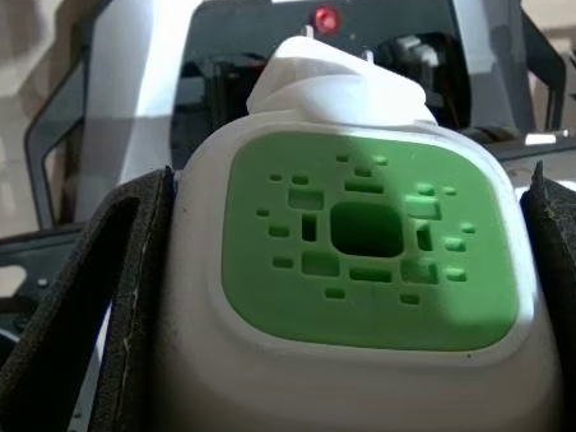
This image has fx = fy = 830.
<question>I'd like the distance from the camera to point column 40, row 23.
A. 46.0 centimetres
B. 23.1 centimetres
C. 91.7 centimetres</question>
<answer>C</answer>
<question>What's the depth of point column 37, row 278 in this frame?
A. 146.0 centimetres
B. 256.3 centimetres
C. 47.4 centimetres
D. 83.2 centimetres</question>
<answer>C</answer>
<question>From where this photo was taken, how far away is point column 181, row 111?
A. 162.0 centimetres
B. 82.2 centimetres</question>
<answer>B</answer>
